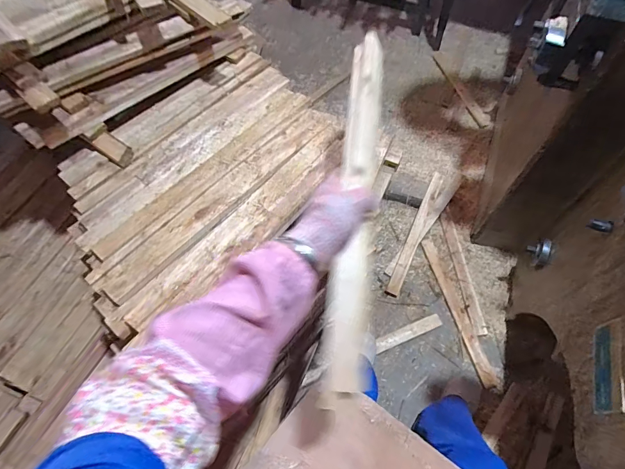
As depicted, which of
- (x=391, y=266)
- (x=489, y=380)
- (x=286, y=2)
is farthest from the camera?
(x=286, y=2)

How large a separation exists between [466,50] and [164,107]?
55.87 inches

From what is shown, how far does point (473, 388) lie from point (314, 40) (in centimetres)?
156.2

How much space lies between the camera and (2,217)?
957 mm

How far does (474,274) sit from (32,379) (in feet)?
3.820

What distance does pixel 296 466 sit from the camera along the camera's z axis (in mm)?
522

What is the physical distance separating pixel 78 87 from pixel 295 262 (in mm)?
567

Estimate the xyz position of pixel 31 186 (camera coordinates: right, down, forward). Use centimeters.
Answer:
(-68.9, -11.8, 100.5)

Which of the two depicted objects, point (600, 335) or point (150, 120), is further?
point (150, 120)

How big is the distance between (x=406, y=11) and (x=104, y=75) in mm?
1455

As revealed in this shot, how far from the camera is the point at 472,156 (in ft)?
4.513

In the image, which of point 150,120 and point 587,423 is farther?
point 150,120

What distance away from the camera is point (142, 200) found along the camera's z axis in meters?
0.676

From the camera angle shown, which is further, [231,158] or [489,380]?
[489,380]

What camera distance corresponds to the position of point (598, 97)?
76.0 centimetres

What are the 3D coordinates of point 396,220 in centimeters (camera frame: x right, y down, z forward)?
(30.1, -5.1, 127.8)

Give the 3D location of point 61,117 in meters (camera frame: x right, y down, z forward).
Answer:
(-0.431, -0.203, 0.697)

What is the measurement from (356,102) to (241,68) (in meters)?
0.455

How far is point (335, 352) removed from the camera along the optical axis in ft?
1.374

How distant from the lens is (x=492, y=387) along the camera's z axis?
100.3 cm

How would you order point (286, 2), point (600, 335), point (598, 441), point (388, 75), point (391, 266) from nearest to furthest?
point (598, 441) → point (600, 335) → point (391, 266) → point (388, 75) → point (286, 2)

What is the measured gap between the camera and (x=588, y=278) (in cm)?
72.1

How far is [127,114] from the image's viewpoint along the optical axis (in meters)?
0.780
